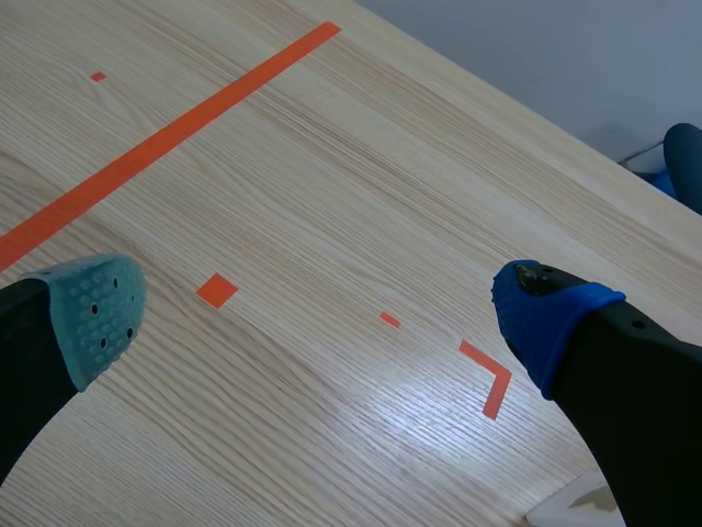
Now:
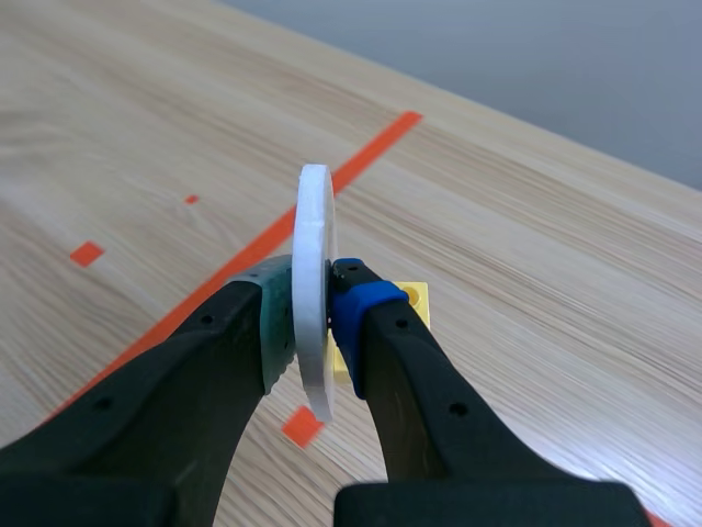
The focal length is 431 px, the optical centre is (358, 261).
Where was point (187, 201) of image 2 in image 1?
[92, 77]
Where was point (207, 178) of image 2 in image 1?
[115, 57]
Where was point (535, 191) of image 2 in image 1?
[435, 112]
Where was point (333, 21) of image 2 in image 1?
out of view
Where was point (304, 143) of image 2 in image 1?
[220, 36]
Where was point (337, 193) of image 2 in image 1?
[253, 90]
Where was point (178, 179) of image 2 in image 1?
[81, 53]
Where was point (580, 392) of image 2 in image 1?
[452, 274]
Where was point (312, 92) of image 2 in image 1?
out of view
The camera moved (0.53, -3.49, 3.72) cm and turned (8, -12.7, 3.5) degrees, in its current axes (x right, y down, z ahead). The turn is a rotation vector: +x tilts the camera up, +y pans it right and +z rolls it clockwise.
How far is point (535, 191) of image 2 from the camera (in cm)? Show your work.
Match in image 1: (435, 112)
Lens distortion: small
Corrected for the turn = (435, 112) rotated by (-8, 12.7, -3.5) degrees = (526, 162)
Shift in y = 162 − 191 = -29 px
Pixels from centre = 162 − 261 = -99 px
Depth = (focal length × move down − pixels from centre × move ahead) ÷ shift = (431 × (-3.49) − (-99) × 3.72) ÷ (-29) = (-1504.19 − (-368.28)) ÷ (-29) = -1135.91 ÷ (-29) = 39.2 cm
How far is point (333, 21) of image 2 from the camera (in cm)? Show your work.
Match in image 1: out of view, so can't triangulate
Estimated depth ≈ 92.2 cm
